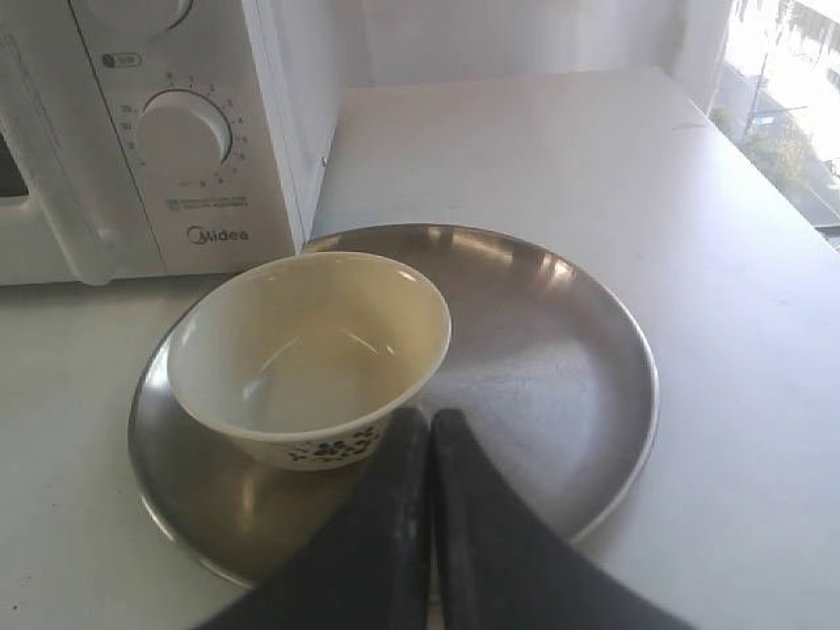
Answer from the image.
need width of the round dial near x=181, y=130
(Unit: inches) Number only. -> 1.9
Which of these two is further from the camera: the round dial near x=181, y=130, the Midea logo near x=197, y=235? -> Midea logo
The tray near x=549, y=370 — depth (inches)? Number only. -> 14.0
